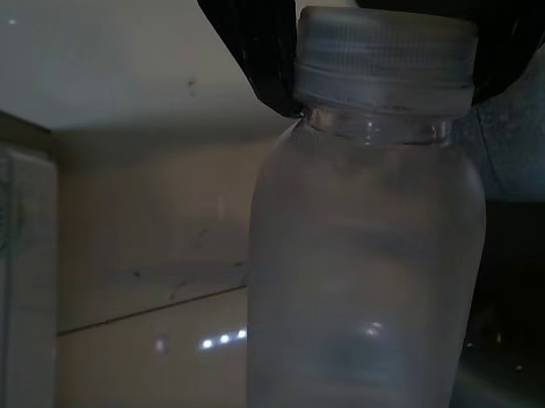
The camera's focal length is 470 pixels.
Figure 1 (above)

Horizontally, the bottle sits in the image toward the right.
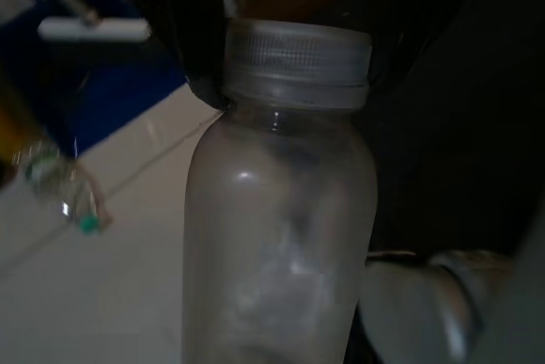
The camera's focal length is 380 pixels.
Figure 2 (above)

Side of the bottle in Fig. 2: left.
